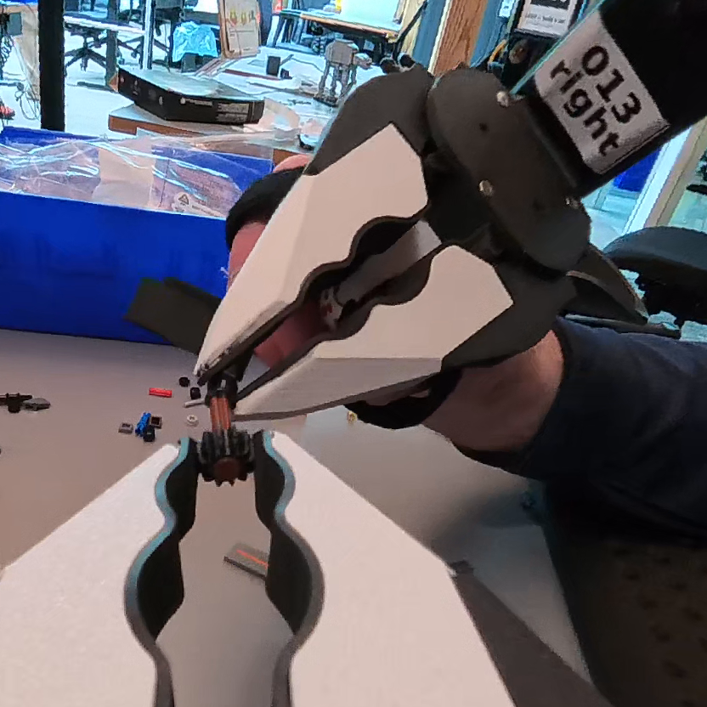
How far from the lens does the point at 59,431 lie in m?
0.40

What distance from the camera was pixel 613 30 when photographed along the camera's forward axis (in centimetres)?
23.6

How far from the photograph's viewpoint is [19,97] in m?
3.96

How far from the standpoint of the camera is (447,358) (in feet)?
0.65

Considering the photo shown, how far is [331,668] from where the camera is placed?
2.93 inches

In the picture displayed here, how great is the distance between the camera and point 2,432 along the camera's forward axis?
381 mm

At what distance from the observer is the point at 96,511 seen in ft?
0.33

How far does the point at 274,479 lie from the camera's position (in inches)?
4.62
